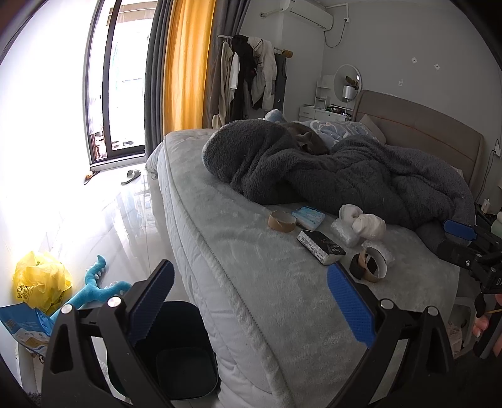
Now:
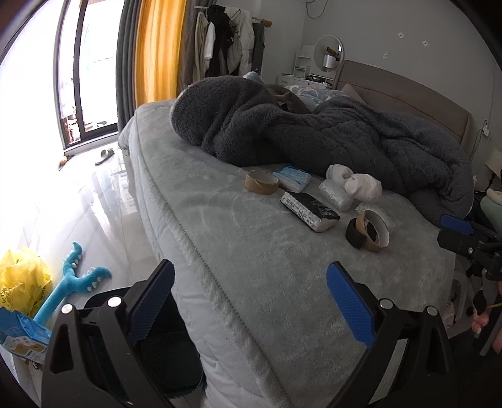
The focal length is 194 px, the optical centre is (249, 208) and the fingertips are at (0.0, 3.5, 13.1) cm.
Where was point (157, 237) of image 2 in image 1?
[190, 263]
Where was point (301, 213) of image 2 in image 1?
[313, 249]
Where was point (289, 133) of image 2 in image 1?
[307, 178]
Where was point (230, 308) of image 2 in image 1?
[252, 321]
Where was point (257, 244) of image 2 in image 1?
[276, 274]
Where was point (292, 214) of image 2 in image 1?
[306, 250]
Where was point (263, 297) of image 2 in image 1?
[278, 313]
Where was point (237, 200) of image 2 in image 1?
[261, 236]
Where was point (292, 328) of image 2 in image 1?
[298, 338]
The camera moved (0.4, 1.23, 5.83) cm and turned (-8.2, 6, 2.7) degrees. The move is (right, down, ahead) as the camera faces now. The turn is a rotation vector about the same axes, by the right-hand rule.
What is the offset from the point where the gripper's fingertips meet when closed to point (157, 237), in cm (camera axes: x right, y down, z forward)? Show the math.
Match in image 1: (190, 263)
Lens distortion: too large to triangulate
Depth ≈ 27.9 cm
Right of the camera ≈ -14.5 cm
Down from the camera ≈ 4.7 cm
Offset = (right, down, depth) − fingertips = (-14.5, 4.7, 27.9) − (0.0, 3.5, 13.1) = (-14.5, 1.2, 14.8) cm
Between the fingers? no
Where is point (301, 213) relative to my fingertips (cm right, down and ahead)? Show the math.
Match in image 1: (313, 249)
Lens distortion: too large to triangulate
Depth ≈ 24.1 cm
Right of the camera ≈ 6.6 cm
Down from the camera ≈ 0.7 cm
Offset = (right, down, depth) − fingertips = (6.6, 0.7, 24.1) − (0.0, 3.5, 13.1) = (6.6, -2.8, 11.0) cm
Between the fingers? no
